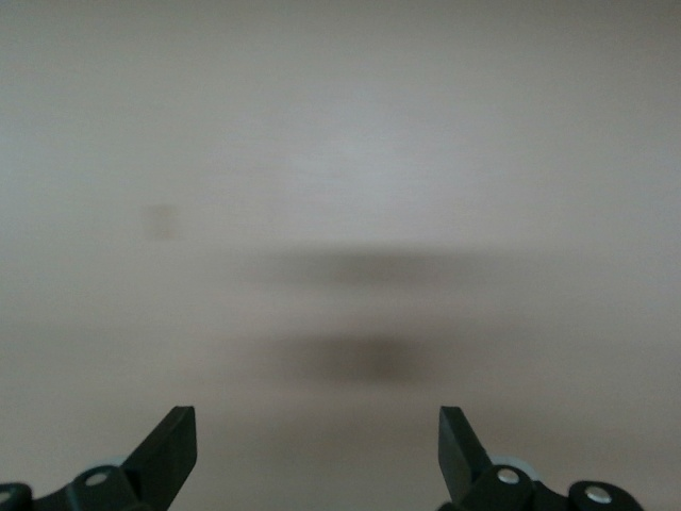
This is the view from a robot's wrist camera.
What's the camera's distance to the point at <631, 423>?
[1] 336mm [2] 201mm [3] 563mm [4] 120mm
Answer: [1]
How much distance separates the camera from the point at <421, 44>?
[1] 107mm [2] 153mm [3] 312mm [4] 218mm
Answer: [3]
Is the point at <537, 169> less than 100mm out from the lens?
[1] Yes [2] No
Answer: [2]
